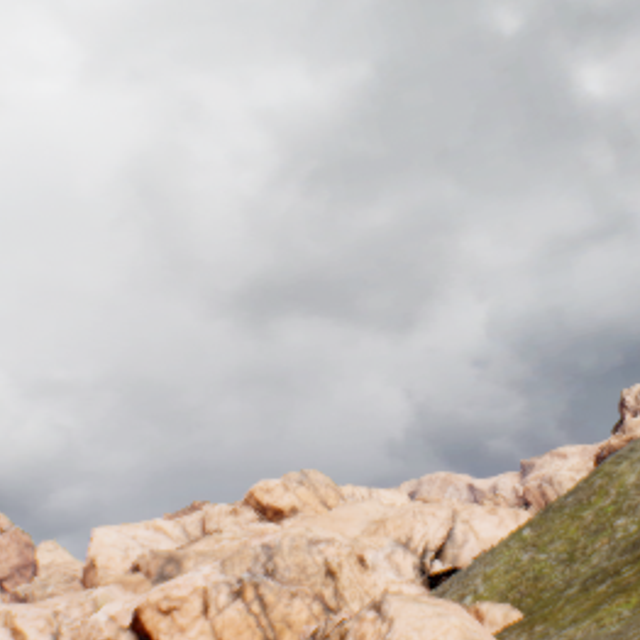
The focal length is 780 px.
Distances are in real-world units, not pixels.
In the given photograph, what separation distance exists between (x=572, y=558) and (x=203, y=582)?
3529 centimetres

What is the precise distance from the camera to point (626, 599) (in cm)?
4408

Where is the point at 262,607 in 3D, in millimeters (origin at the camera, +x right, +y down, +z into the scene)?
(-4603, 26731, 76791)

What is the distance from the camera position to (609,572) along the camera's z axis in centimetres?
5575

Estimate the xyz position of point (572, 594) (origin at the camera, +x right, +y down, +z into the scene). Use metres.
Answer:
(18.25, 19.37, 54.74)

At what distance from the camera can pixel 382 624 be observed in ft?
124

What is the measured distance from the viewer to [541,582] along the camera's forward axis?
70.0 metres

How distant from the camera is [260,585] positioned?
77398mm

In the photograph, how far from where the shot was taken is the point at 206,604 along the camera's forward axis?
7744cm

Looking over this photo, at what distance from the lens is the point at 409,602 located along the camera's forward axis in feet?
128

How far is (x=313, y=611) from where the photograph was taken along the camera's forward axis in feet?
254

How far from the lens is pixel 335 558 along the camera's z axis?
270ft

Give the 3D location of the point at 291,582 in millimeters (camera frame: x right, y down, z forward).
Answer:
(-1969, 25499, 79500)
